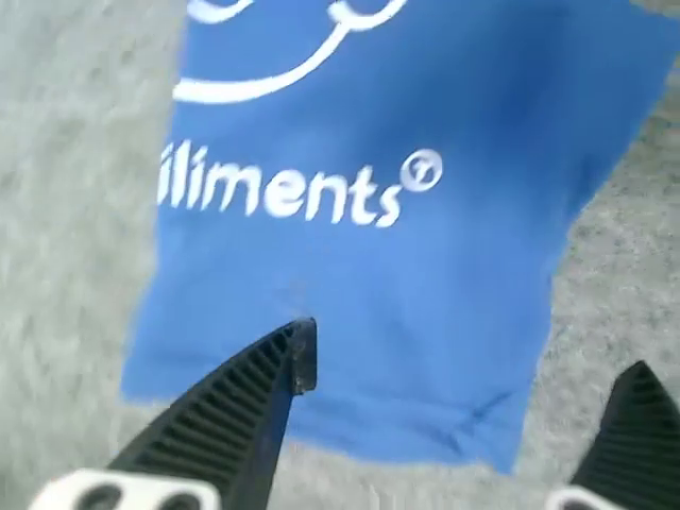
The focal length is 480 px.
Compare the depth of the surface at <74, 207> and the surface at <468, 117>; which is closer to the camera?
The surface at <468, 117>.
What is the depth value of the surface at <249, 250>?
19.8 cm.
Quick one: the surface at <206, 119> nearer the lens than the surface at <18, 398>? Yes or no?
Yes.
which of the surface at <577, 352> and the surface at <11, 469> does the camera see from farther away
The surface at <11, 469>.
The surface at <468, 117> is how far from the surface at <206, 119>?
10.0 cm.
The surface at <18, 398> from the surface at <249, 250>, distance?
14.8 cm.
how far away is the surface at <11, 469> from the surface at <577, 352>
28.5 cm.
